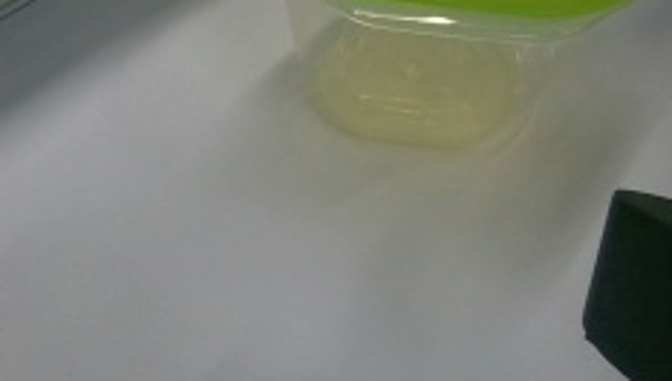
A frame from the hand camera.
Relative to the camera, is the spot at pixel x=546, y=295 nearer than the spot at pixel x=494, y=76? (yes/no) Yes.
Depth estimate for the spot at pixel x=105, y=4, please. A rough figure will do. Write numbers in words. Twenty-three centimetres.
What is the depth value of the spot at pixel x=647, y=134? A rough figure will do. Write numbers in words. Twenty-one centimetres.
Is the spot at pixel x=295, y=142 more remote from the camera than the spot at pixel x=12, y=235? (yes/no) Yes.
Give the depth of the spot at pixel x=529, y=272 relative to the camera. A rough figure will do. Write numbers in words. Seventeen centimetres.
